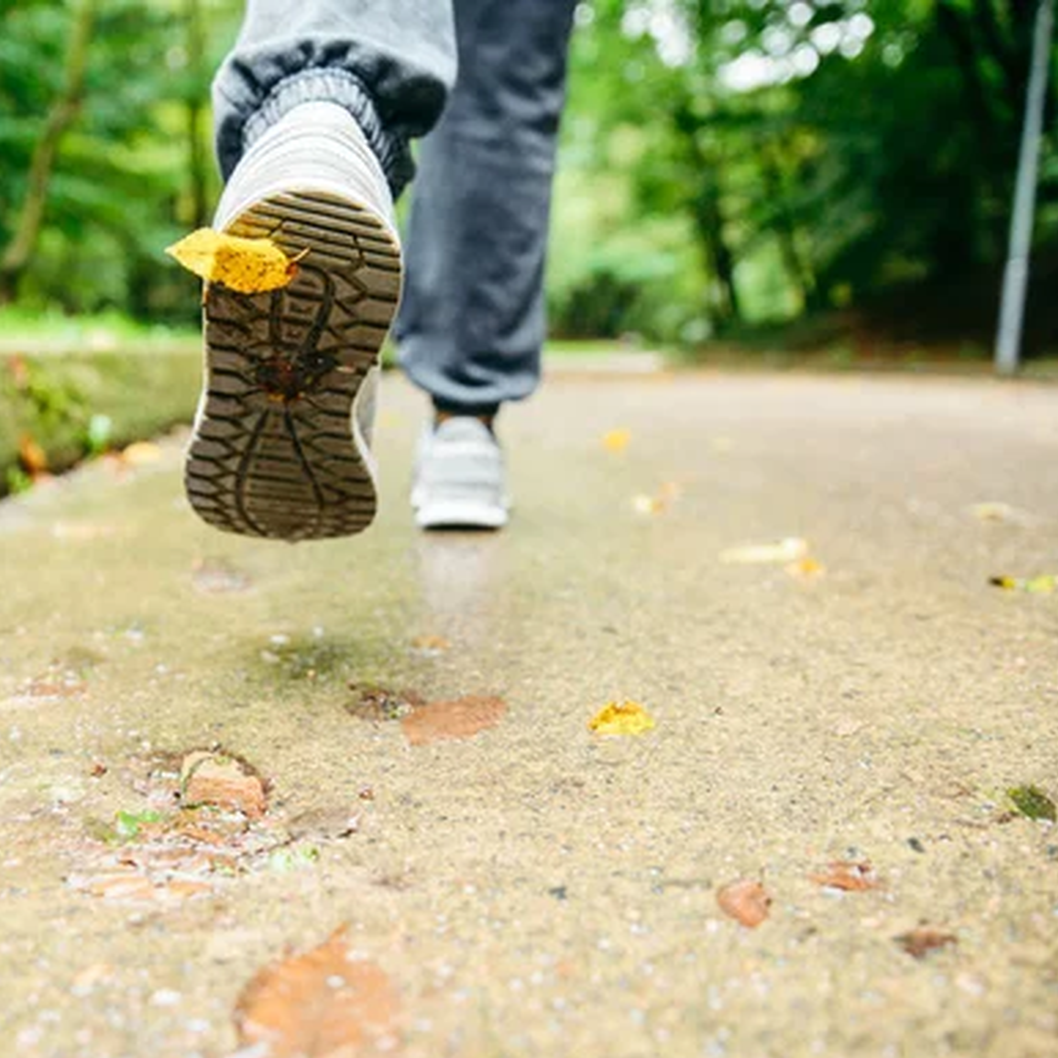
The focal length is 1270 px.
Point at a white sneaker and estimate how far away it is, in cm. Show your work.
Position in the image: (297, 338)
Endpoints: (275, 535), (330, 108)
Size in pixels = √((330 − 275)² + (535 − 108)²) = 431 px
Actual size ≈ 22.4 cm
Distance = focal length × actual size ÷ size in pixels = 1270 × 22.4 ÷ 431 = 66.0 cm
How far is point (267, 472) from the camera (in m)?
0.696
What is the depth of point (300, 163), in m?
0.627
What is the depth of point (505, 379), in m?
1.049
